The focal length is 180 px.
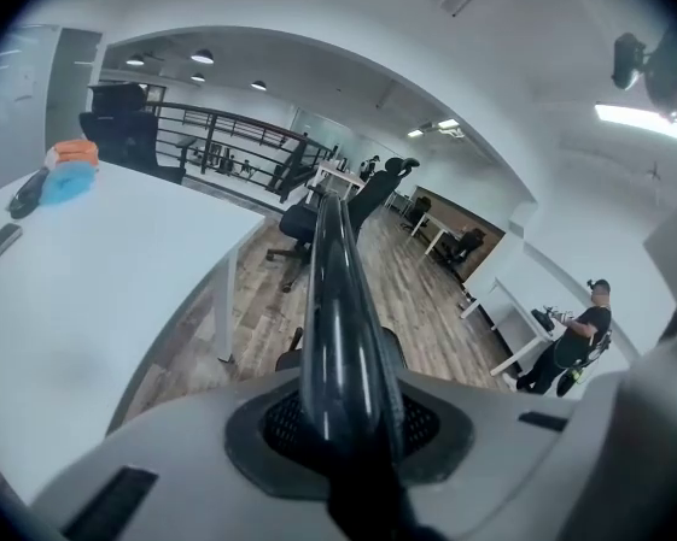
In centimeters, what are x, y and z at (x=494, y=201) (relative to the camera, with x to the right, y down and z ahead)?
(359.4, -163.3, 330.2)

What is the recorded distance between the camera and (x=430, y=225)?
16.692 feet

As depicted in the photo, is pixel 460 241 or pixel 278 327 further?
pixel 460 241

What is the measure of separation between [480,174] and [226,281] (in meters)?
5.952

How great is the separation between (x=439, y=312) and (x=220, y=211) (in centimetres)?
254.0

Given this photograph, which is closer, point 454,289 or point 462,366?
point 462,366

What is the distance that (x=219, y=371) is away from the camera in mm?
726

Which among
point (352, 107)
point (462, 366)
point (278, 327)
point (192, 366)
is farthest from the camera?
point (352, 107)

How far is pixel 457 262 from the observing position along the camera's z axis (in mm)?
3740

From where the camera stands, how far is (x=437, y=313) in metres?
2.134

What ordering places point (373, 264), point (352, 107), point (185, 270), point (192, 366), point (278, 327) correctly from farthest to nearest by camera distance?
point (352, 107)
point (373, 264)
point (278, 327)
point (192, 366)
point (185, 270)

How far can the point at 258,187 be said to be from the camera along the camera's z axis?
8.857ft

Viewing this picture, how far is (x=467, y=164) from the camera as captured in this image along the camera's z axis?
4.345m

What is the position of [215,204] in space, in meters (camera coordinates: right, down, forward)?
(-0.324, -0.176, 0.416)

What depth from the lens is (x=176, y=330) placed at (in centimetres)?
76.5

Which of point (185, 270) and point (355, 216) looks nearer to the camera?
point (185, 270)

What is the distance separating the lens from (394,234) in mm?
4242

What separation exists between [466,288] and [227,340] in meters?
4.124

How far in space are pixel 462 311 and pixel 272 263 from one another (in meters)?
2.914

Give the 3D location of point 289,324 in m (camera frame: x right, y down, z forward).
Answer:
(-0.322, 0.351, 1.130)

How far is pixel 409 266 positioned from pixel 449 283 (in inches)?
45.02

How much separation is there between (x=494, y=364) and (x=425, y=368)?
1.486 meters

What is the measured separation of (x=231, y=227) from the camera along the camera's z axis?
1.227 ft
